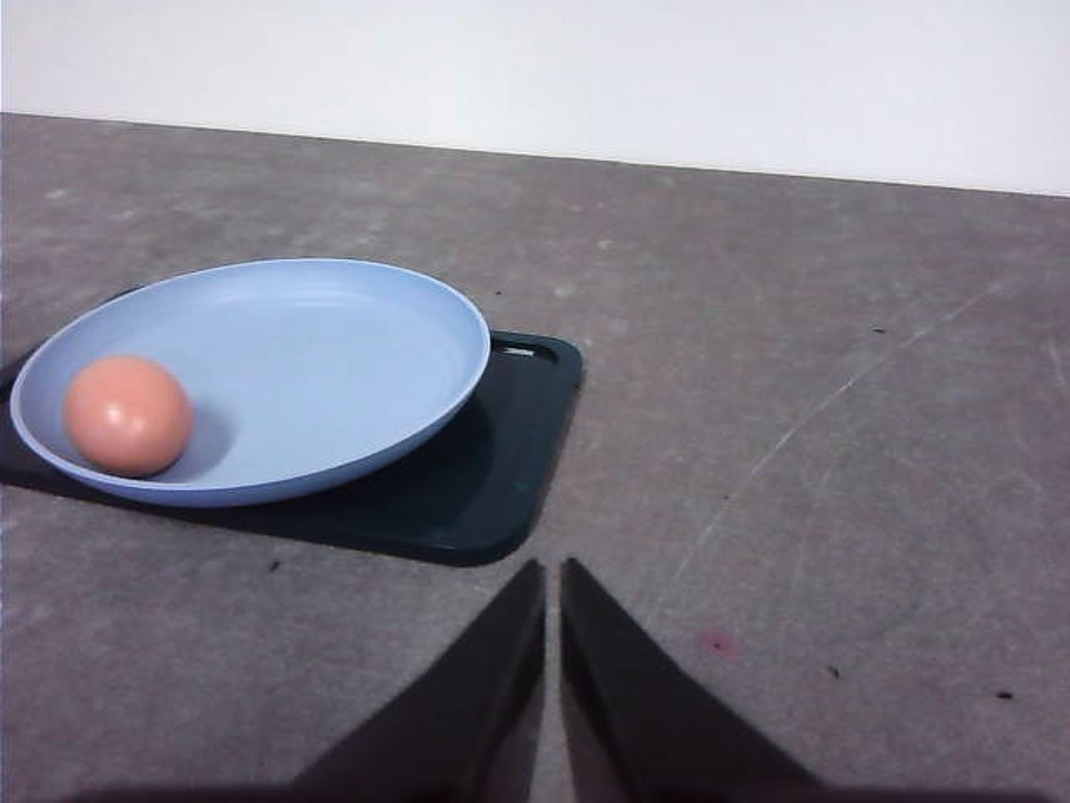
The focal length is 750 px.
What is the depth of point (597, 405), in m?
0.366
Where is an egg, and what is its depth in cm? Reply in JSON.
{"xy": [127, 414], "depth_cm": 28.2}
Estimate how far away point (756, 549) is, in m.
0.290
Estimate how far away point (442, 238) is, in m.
0.532
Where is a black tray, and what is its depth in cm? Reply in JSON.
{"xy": [455, 502], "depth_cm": 29.9}
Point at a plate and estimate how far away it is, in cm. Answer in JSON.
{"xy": [318, 368], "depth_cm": 36.9}
